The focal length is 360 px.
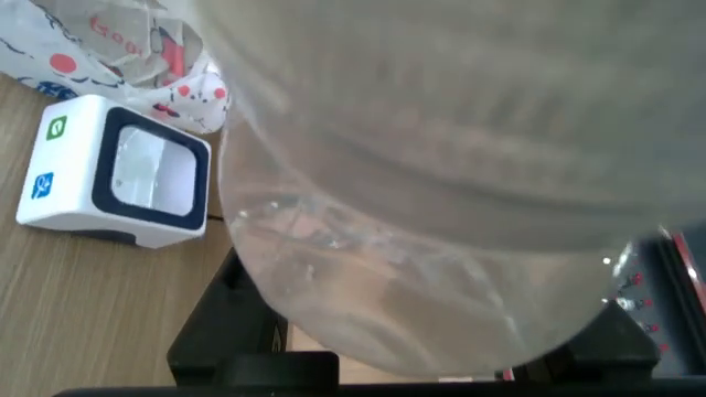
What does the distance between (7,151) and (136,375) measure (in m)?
0.205

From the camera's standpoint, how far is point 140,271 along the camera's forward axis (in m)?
0.332

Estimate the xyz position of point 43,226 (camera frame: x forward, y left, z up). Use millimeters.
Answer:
(260, 228, -21)

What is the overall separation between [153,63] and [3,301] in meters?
0.243

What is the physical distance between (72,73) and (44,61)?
1.6cm

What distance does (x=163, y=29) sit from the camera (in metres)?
0.395

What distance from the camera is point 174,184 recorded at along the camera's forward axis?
1.034 feet

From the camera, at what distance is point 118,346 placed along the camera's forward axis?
300 mm

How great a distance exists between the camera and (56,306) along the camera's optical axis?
26.4 cm

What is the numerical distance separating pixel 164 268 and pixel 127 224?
9.3 cm

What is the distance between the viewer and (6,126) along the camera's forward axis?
0.844ft

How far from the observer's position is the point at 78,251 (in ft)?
0.936

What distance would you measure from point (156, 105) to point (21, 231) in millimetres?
137

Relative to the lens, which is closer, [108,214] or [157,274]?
[108,214]

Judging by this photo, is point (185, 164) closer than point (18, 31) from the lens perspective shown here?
No

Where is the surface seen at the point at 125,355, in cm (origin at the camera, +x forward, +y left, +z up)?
(30.4, 19.5, -13.5)

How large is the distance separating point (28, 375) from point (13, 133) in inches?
6.76

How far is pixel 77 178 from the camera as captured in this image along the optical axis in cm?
24.8

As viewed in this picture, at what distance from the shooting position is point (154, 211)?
0.294 meters

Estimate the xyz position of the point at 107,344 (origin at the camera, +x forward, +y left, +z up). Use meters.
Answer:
(0.292, 0.203, -0.121)

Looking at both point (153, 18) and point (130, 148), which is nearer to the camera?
point (130, 148)
